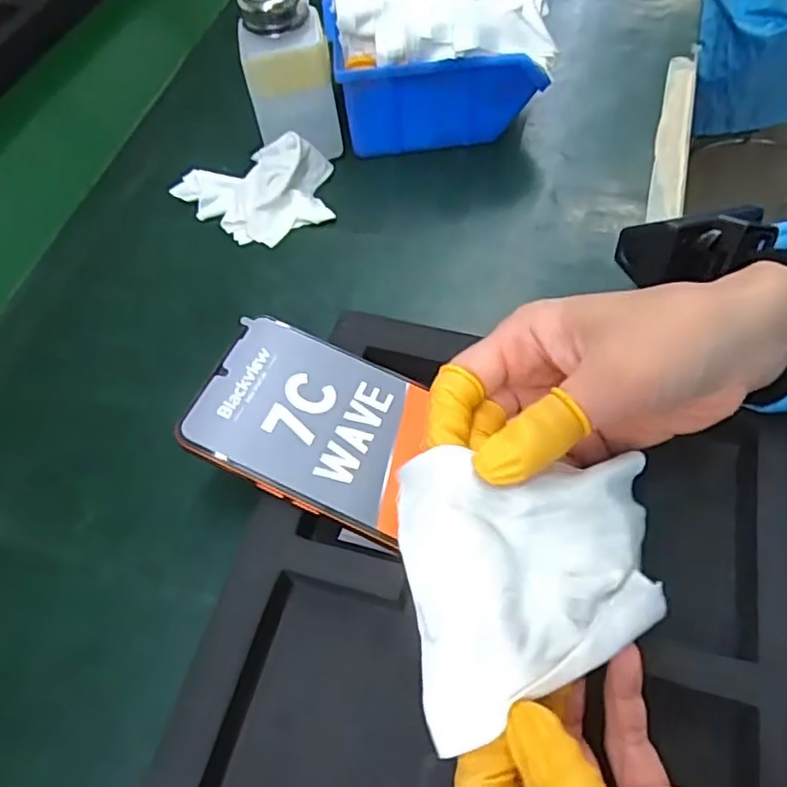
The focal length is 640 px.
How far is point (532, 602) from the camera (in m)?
0.203
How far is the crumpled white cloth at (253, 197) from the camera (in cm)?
40.7
